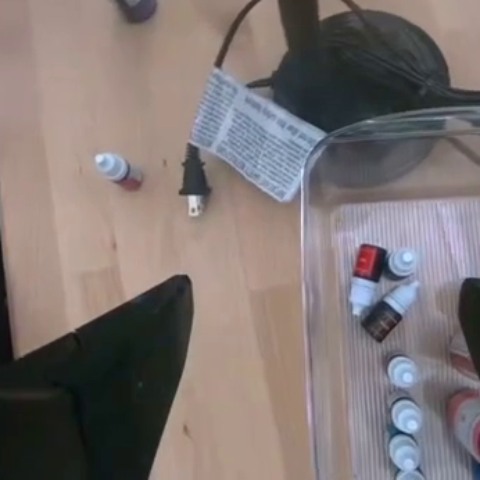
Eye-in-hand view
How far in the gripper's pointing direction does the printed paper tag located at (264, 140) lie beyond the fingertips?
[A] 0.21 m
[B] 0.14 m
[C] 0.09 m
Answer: A
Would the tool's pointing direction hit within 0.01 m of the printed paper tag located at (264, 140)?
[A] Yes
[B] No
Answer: B
